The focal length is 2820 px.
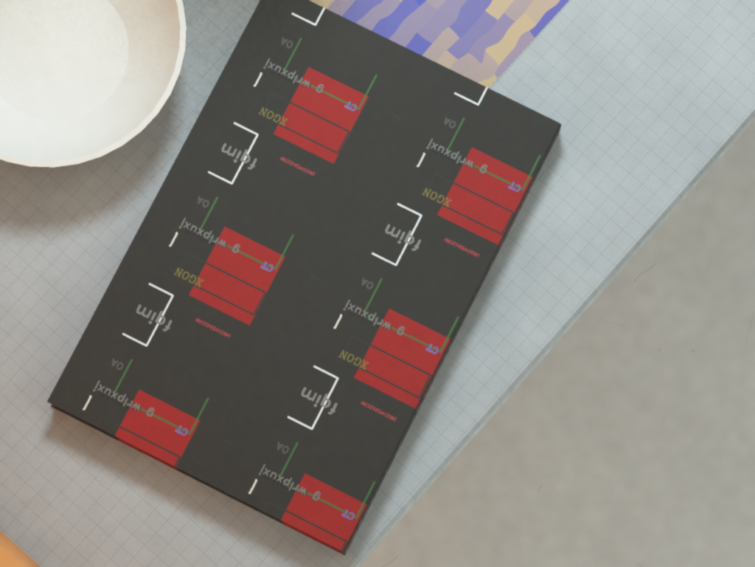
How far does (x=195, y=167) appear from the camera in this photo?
57.49 inches

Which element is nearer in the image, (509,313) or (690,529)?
(509,313)

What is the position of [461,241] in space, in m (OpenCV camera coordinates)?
(0.043, -0.021, 1.453)

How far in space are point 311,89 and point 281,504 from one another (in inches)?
8.52

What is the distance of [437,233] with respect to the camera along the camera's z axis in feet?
4.769

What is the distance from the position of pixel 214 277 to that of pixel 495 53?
19.2cm

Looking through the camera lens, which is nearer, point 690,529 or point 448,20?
point 448,20

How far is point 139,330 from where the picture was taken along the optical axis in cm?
144.5

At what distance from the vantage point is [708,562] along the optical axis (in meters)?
2.347

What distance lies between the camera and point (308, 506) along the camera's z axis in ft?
4.685

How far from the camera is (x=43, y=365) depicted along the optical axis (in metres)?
1.460

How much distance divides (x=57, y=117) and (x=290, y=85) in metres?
0.124

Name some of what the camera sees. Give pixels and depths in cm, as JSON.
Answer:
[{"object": "book", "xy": [305, 268], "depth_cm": 145.0}]

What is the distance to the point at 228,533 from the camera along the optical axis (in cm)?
144.4

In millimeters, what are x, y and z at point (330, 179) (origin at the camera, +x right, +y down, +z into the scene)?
(-24, -54, 1459)

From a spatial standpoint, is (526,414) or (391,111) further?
(526,414)

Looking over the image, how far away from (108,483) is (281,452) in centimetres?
9.2

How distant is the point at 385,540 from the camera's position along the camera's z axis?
2350mm
